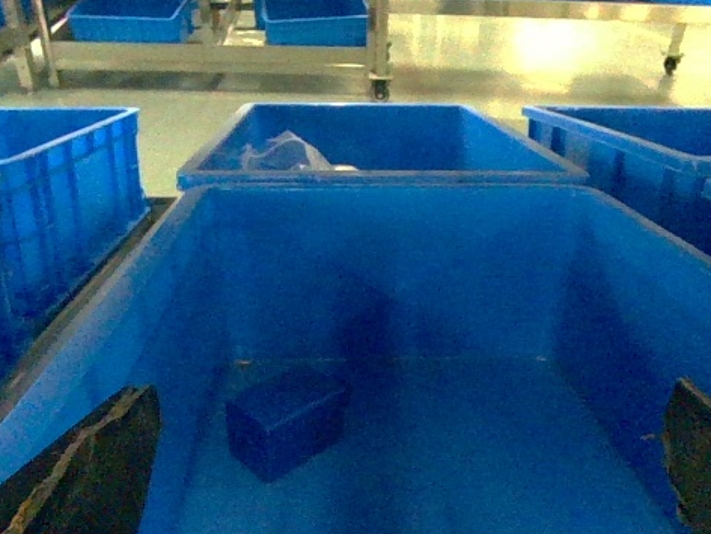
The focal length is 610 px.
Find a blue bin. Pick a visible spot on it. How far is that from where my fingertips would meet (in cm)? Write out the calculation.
Where the fingertips would meet: at (409, 414), depth ~ 10.0 cm
Blue bin: at (466, 133), depth ~ 87.9 cm
Ahead = object depth - fingertip depth = 87.9 - 10.0 = 77.9 cm
Right of the fingertips ~ 14.9 cm
Down from the fingertips ~ -23.0 cm
Total distance = sqrt(ahead**2 + right**2 + down**2) = sqrt(77.9**2 + 14.9**2 + (-23.0)**2) = 82.6 cm
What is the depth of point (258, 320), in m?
0.510
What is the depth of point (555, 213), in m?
0.487
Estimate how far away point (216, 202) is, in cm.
47.1
